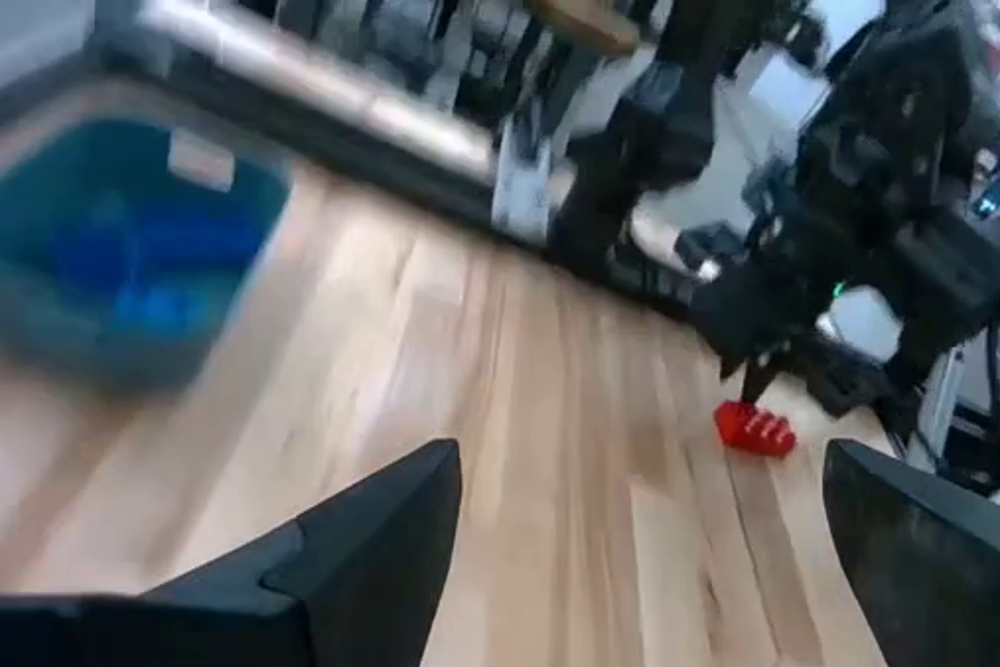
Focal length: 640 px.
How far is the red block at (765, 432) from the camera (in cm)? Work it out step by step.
Actual size ≈ 7.0 cm
Edge pixels: (715, 419), (795, 440)
Size in the image = √((795 - 715)² + (440 - 419)²) = 83 px
Depth = focal length × actual size / size in the image = 640 × 7.0 / 83 = 54.0 cm
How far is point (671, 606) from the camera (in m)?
0.362
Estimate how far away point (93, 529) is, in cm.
24.9
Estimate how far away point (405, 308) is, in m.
0.426
